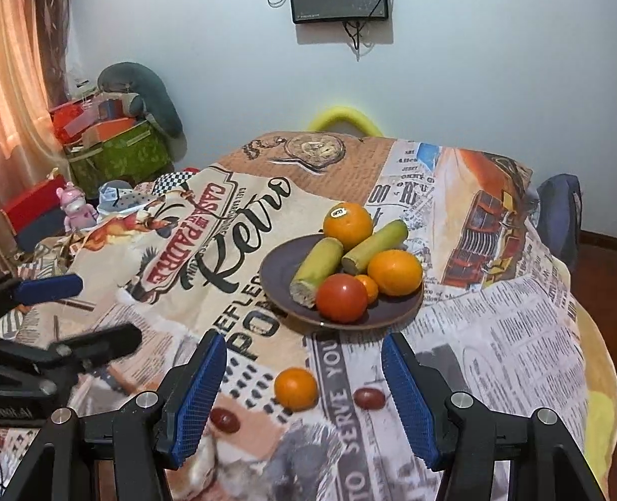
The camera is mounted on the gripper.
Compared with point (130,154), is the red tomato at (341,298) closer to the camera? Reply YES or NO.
YES
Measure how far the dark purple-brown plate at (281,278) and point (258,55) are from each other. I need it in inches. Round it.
51in
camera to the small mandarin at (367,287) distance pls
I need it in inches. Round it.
13in
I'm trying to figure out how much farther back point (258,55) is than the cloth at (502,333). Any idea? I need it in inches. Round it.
37in
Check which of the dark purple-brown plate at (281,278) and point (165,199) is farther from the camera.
point (165,199)
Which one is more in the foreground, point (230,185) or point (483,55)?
point (230,185)
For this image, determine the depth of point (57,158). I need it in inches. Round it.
48in
